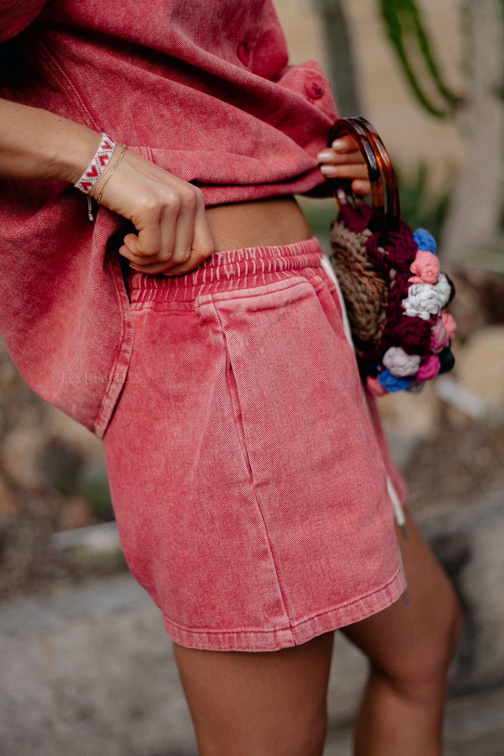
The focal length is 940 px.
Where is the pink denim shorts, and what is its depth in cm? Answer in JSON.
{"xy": [249, 456], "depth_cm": 80.9}
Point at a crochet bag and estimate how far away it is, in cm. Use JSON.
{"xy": [388, 276], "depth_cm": 91.0}
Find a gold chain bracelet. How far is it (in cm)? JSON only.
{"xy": [110, 173], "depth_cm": 80.1}
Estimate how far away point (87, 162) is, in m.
0.797
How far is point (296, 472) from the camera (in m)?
0.827
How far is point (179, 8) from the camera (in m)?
0.830
